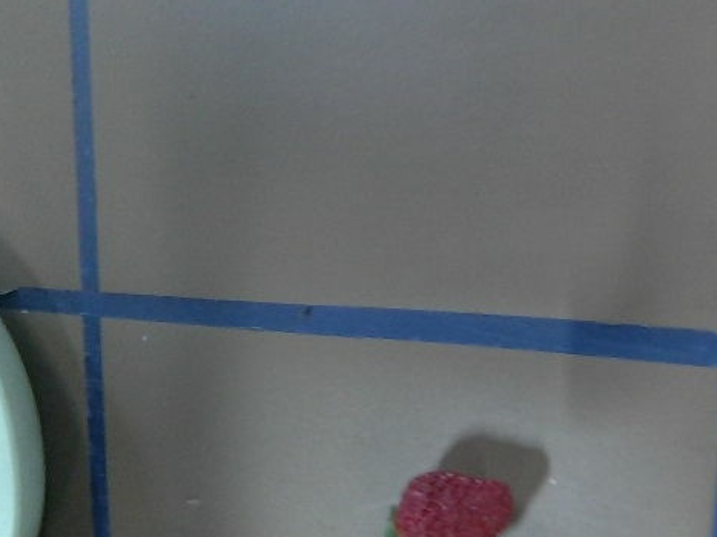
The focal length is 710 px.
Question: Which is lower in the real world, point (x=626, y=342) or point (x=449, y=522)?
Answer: Point (x=626, y=342)

